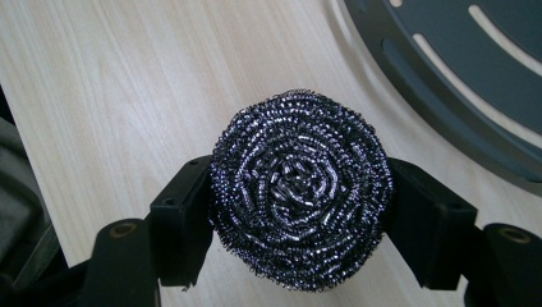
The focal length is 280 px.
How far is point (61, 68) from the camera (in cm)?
18.7
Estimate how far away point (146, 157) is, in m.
0.181
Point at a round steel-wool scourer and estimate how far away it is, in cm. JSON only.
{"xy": [299, 169], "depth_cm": 7.8}
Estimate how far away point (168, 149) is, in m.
0.181
